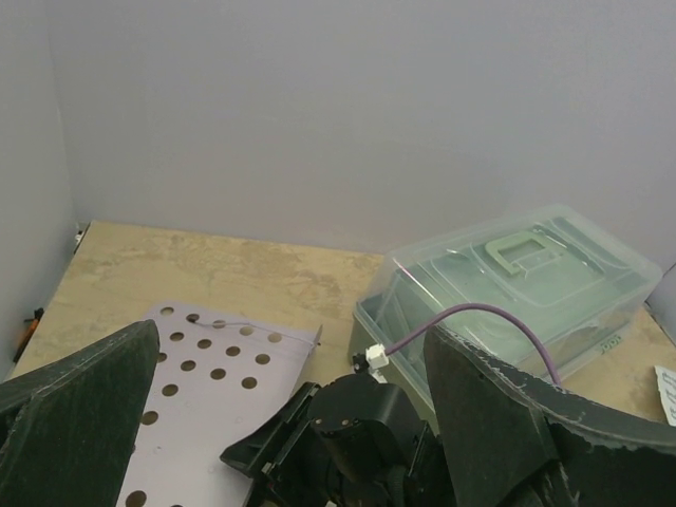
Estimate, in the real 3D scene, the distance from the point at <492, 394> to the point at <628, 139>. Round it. 34 inches
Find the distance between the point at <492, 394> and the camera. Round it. 4 inches
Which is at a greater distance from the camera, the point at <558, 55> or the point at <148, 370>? the point at <558, 55>
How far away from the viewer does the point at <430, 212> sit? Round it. 33 inches
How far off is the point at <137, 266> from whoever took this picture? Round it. 29 inches
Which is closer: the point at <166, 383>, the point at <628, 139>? the point at <166, 383>
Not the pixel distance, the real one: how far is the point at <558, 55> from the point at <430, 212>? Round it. 12 inches
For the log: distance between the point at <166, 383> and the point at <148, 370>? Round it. 18 inches
